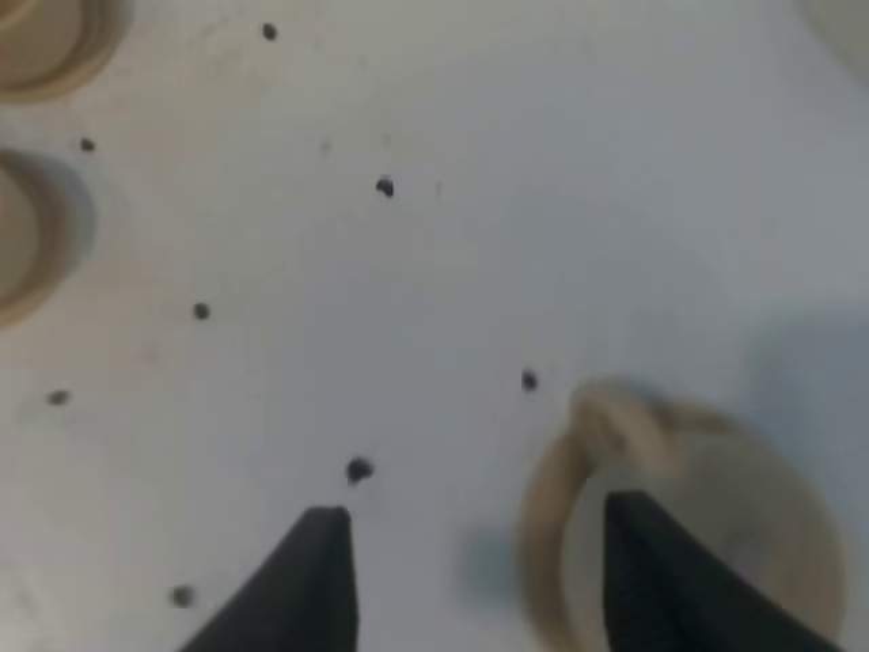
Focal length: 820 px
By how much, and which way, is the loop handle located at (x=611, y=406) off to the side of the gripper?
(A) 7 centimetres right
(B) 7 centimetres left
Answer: A
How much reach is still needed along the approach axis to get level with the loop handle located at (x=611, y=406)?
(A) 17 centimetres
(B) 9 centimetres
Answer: A
